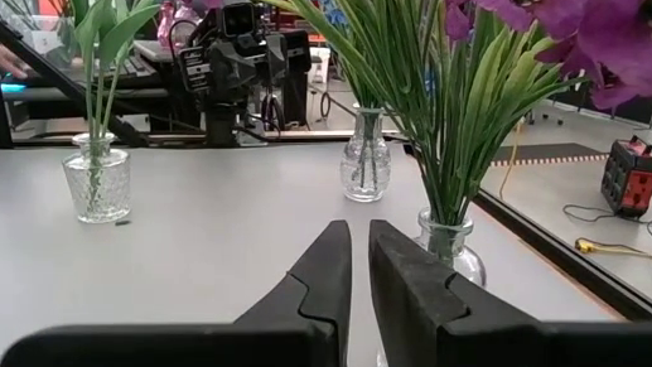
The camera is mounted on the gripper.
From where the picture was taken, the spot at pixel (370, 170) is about 23 in away.
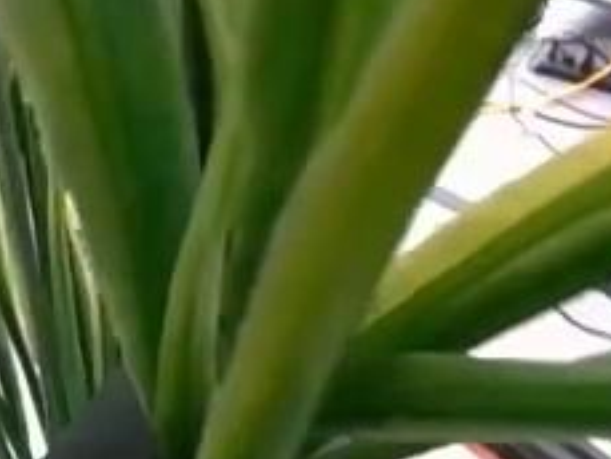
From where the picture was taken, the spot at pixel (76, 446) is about 3 in away.
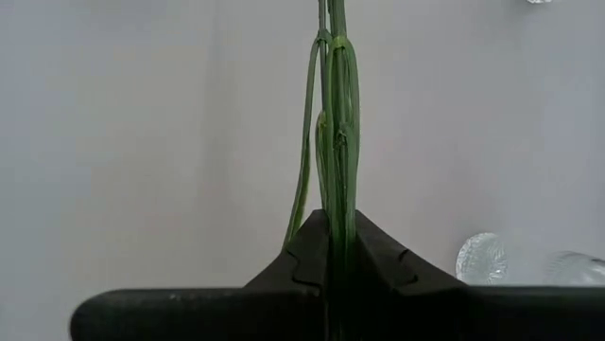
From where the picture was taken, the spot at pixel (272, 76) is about 9 in away.
